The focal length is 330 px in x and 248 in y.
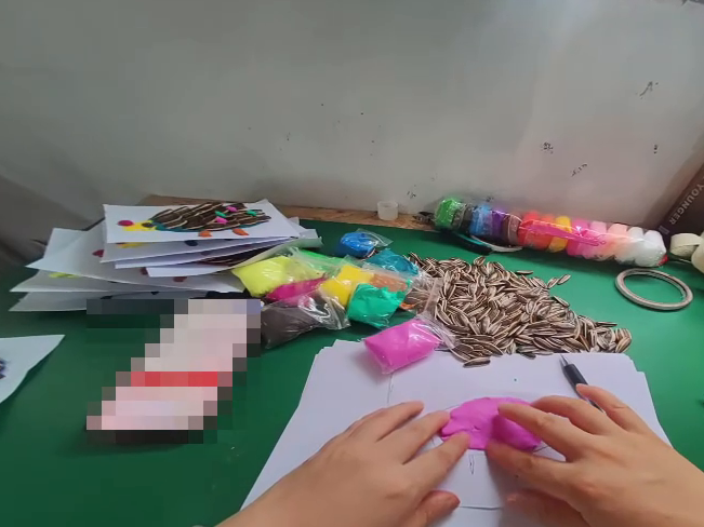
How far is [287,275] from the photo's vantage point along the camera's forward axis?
0.401m

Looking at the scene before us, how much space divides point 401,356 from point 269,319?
0.416 feet

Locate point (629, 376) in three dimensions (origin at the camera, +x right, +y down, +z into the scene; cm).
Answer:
(24.9, 13.6, 23.4)

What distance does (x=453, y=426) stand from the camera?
0.233 meters

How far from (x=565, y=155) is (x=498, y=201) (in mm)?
120

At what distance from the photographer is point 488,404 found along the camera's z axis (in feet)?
0.788

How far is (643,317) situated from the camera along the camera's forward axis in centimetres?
29.5

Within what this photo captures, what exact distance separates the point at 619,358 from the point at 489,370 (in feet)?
0.438

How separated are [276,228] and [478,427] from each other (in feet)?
1.103

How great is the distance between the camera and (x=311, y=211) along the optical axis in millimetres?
560

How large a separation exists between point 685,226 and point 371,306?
1.587ft

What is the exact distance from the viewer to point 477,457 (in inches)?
8.21

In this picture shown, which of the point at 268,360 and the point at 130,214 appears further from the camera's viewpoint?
the point at 130,214

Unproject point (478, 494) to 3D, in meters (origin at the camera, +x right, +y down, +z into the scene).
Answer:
(0.079, 0.206, 0.189)

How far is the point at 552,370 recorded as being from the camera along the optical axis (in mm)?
256

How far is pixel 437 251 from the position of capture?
448mm

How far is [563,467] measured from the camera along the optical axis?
0.149 m

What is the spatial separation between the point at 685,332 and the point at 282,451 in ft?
1.366

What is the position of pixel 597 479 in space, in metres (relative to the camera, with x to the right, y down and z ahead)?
(0.125, 0.151, 0.131)
